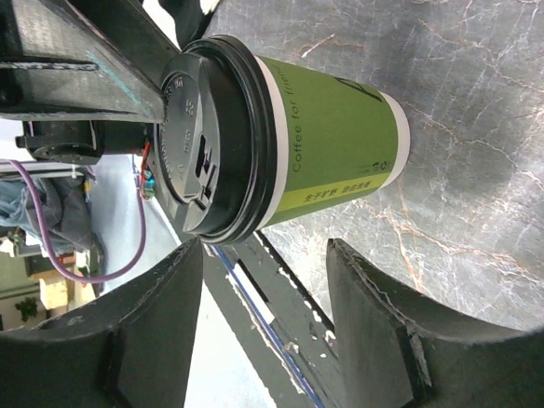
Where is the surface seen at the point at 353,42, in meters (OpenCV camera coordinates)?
(0.050, -0.100, 0.248)

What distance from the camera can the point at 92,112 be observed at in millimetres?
184

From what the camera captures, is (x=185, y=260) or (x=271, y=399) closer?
(x=185, y=260)

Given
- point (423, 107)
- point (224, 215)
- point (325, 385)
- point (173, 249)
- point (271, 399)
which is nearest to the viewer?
point (224, 215)

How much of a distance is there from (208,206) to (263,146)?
0.029 m

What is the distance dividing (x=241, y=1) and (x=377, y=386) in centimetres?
33.8

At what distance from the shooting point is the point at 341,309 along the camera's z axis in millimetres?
117

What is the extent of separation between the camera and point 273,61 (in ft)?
0.513

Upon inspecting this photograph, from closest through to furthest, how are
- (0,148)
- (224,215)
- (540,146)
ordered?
(224,215) < (540,146) < (0,148)

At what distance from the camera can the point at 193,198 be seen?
0.507 feet

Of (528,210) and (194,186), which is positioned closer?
(194,186)

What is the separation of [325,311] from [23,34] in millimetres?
245

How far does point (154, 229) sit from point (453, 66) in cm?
45.7

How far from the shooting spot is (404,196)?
23.1cm

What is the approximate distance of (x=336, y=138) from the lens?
0.162 metres

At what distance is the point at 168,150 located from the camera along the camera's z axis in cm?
18.2

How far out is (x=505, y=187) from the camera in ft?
0.609

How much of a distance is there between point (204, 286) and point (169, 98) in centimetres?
30.9

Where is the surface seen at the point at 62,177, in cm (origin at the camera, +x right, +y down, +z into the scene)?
(-44.5, -5.6, 84.8)

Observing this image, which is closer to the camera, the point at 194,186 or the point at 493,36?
the point at 194,186

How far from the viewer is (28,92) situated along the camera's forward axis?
18.6 centimetres

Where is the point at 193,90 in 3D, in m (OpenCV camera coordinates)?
(-0.030, -0.043, 0.151)

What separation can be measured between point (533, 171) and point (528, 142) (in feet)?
0.043
